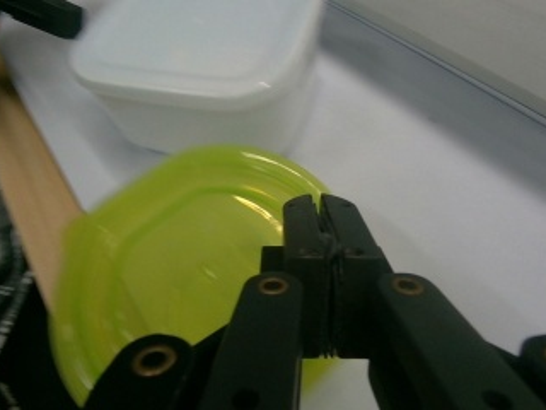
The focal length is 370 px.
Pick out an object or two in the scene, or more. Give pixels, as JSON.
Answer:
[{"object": "green bowl", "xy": [180, 248]}]

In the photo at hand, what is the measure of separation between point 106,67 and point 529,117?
9.39 inches

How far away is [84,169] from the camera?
244mm

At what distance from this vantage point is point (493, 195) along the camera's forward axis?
0.632ft

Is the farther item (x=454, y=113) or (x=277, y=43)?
(x=454, y=113)

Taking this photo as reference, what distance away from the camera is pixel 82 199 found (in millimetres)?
233

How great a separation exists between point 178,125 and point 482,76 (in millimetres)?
184

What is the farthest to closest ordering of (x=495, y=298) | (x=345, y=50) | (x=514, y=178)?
(x=345, y=50) > (x=514, y=178) > (x=495, y=298)

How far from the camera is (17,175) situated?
10.70 inches

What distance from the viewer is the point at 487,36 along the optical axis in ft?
0.760

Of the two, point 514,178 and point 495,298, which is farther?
point 514,178

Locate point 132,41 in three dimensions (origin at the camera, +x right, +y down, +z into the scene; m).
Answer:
(-0.075, -0.087, 0.199)

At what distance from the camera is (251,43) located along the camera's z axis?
0.183 meters

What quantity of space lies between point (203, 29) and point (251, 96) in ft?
0.188

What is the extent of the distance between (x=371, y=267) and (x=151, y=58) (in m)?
0.164

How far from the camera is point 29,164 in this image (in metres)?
0.275

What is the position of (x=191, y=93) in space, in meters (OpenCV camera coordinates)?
(-0.037, -0.052, 0.172)

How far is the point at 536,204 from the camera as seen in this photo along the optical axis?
7.36 inches
